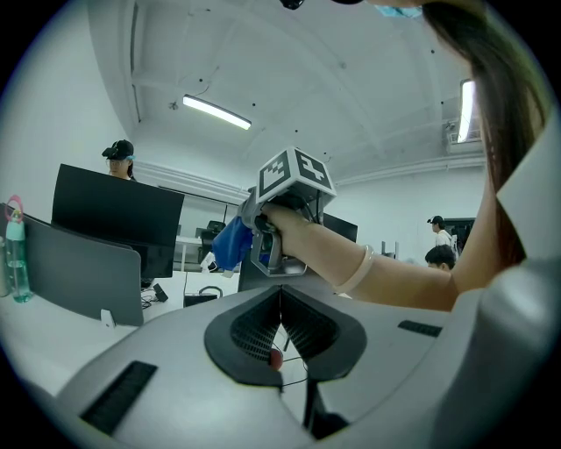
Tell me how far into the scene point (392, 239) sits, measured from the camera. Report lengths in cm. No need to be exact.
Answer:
241 cm.
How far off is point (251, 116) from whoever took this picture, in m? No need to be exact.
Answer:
2.12 m.
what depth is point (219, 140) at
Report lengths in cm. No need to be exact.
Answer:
286 cm.
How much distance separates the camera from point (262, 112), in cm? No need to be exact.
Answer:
217 cm.
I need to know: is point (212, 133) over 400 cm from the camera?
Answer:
Nope.
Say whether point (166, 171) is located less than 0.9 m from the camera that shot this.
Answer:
Nope.
